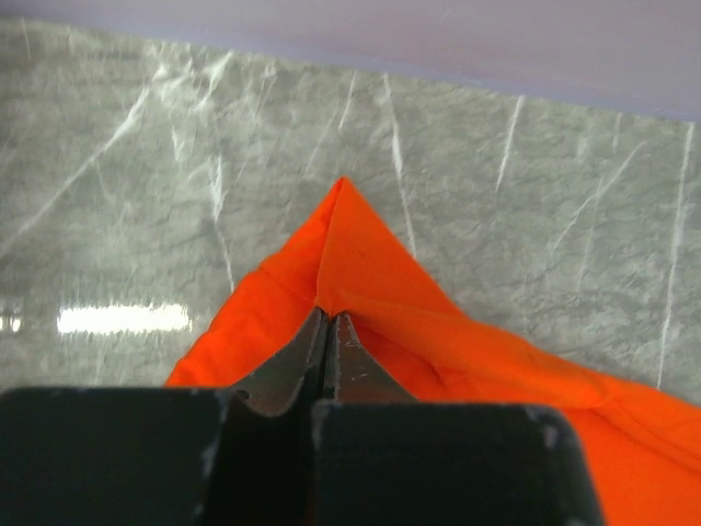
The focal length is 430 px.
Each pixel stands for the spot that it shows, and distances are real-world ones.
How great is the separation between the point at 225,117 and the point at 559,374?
23.5 cm

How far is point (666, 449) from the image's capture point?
280 mm

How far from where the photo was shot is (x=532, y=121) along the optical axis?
0.270m

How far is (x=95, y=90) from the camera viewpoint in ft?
0.654

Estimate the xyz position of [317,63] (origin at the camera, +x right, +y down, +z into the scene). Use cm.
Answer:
(-1.7, -11.0, 23.2)

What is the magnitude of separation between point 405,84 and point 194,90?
11.7cm

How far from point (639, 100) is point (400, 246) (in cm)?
20.0

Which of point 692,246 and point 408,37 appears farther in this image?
point 692,246

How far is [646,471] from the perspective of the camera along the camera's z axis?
281 mm

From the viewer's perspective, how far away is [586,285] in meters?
0.271

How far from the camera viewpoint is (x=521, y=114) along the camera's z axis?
269 millimetres

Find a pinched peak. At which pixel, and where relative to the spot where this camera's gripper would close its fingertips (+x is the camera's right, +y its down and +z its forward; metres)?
(342, 247), offset (0.003, -0.027, 0.068)

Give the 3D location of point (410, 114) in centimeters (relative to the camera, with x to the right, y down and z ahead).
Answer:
(3.5, -8.7, 24.6)

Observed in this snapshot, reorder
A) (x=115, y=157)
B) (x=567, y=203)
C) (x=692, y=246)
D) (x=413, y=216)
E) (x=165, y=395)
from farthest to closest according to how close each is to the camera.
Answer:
1. (x=692, y=246)
2. (x=567, y=203)
3. (x=413, y=216)
4. (x=115, y=157)
5. (x=165, y=395)

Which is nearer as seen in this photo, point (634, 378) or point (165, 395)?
point (165, 395)

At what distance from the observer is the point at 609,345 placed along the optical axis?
272mm

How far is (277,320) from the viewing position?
0.689ft
